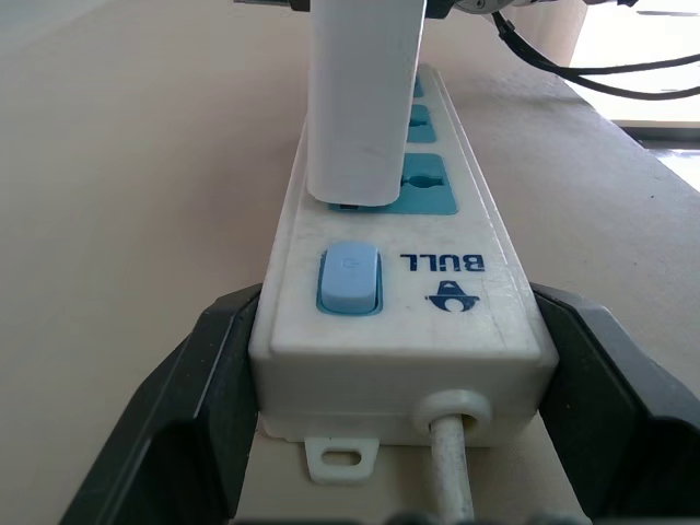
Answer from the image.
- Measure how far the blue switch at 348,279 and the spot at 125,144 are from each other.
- 17.5 cm
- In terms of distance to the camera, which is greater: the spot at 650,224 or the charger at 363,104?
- The spot at 650,224
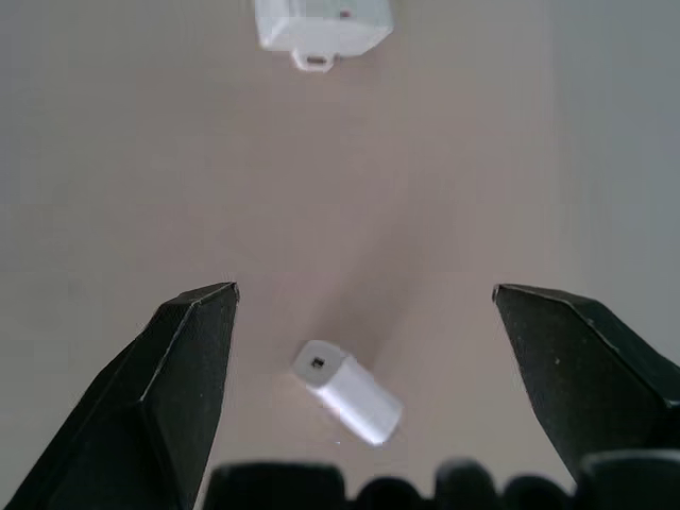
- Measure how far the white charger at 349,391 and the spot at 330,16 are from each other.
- 18.9 cm
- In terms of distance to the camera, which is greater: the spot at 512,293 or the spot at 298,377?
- The spot at 298,377
